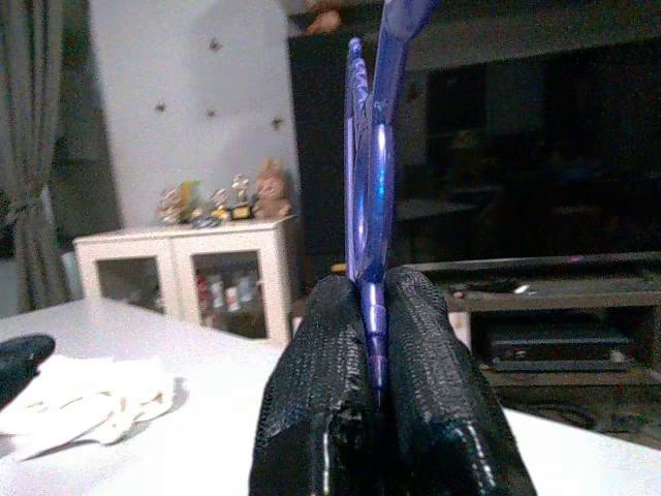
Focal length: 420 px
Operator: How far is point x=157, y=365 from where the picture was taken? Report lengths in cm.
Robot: Around 65.6 cm.
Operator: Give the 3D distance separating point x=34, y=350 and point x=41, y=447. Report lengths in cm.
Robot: It's about 36.4 cm.
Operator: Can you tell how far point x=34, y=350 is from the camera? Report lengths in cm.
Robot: It's about 25.7 cm away.
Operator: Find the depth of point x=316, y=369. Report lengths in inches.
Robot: 2.5 in or so.
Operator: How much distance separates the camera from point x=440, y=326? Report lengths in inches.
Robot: Looks like 2.9 in.
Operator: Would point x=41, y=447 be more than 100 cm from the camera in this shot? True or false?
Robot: false
